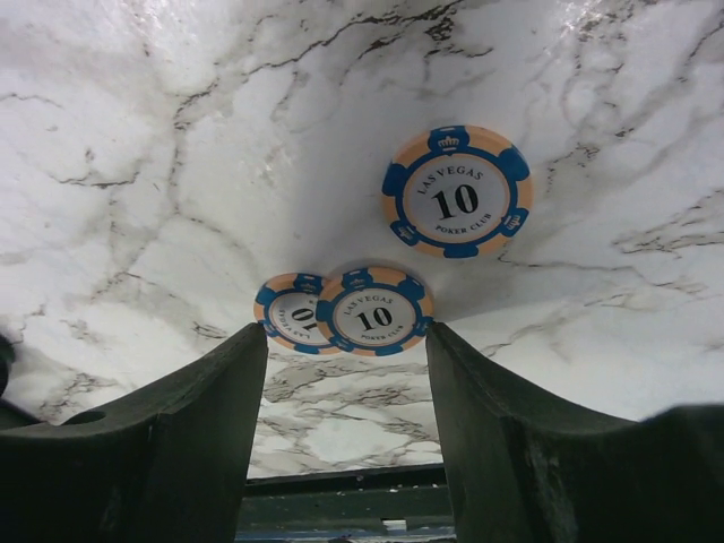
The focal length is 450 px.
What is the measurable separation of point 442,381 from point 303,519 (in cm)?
25.2

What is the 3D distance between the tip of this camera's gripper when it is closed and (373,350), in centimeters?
2.2

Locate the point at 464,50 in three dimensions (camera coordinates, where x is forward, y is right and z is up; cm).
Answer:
(9.7, 2.2, 4.9)

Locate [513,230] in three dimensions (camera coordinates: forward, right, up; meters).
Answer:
(0.125, 0.042, 0.012)

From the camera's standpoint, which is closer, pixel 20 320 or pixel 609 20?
pixel 609 20

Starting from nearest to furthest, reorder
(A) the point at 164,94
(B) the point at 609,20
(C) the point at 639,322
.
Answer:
(B) the point at 609,20
(A) the point at 164,94
(C) the point at 639,322

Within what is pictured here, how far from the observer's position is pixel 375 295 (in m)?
0.149

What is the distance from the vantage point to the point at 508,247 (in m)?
0.130

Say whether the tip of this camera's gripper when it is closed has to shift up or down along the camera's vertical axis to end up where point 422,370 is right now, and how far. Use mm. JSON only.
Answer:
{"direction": "down", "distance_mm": 19}

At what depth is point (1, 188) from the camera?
5.59 inches

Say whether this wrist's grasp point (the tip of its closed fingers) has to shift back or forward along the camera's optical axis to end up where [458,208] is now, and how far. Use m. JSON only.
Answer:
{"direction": "back", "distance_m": 0.026}

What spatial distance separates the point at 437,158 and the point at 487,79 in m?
0.022

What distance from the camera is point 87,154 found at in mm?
129

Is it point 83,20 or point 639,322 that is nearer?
point 83,20

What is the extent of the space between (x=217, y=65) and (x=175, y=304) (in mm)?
96

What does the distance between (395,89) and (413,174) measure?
22 mm

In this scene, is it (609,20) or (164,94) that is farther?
(164,94)

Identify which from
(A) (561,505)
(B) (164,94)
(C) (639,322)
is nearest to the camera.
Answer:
(A) (561,505)

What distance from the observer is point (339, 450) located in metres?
0.232

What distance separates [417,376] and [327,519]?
0.188 meters

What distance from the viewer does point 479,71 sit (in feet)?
0.326

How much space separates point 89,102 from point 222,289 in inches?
2.76

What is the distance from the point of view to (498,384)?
9.0 centimetres

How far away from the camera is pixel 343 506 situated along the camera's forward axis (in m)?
0.287

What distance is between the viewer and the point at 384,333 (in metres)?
0.160

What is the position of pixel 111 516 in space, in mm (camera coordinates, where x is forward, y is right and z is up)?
(60, -35, -33)

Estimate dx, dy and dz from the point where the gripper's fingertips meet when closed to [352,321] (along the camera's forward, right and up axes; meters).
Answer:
(0.009, 0.002, 0.003)
